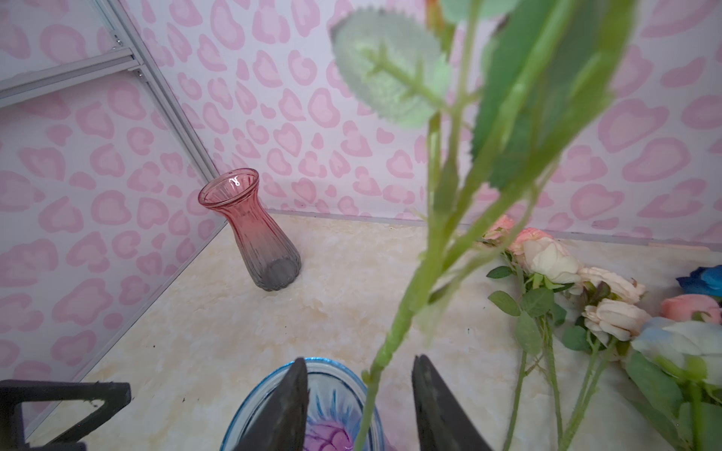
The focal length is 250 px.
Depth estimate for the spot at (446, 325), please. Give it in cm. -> 40.5 centimetres
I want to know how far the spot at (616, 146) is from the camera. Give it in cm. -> 39.4 centimetres
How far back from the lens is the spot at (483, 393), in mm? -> 332 millimetres
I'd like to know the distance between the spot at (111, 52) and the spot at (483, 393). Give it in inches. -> 34.2 inches
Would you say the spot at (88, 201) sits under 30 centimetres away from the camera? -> no
